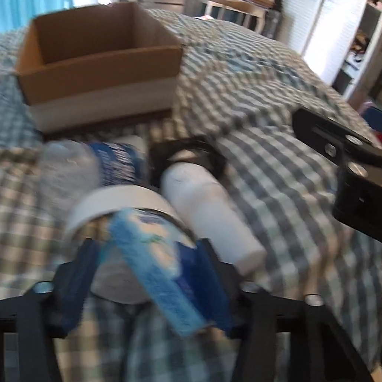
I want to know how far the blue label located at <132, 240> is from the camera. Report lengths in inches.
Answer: 4.3
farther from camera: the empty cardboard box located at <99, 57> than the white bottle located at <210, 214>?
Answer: Yes.
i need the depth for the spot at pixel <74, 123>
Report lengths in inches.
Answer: 9.5
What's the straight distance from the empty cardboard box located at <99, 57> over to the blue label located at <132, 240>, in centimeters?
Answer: 18.3
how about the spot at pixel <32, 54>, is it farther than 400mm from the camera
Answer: No.
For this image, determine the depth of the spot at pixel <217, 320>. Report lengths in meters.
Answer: 0.075
